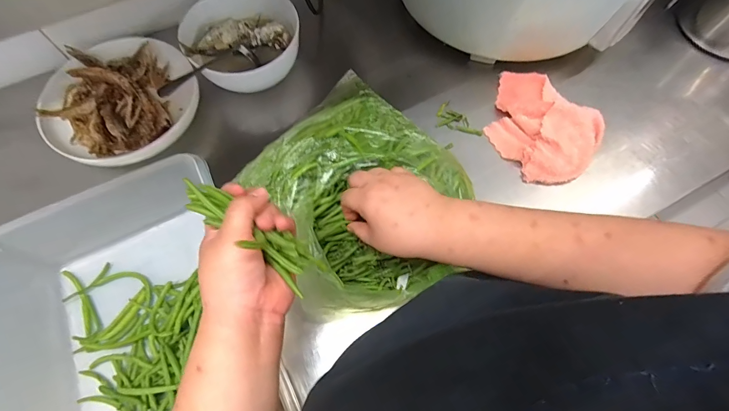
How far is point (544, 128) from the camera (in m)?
0.521
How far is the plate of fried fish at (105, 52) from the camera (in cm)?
54.8
